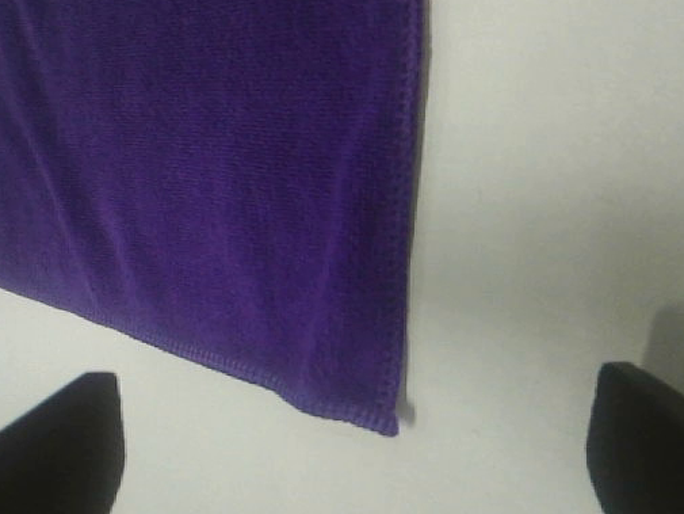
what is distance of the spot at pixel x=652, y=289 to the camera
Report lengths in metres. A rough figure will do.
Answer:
0.13
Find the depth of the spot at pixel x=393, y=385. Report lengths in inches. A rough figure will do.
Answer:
7
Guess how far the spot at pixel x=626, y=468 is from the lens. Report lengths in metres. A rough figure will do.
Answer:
0.11
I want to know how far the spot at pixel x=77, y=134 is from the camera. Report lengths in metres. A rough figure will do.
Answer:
0.24
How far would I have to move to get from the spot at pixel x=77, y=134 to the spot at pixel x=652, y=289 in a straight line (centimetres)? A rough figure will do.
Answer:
20
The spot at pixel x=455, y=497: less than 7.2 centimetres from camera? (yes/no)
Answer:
No.
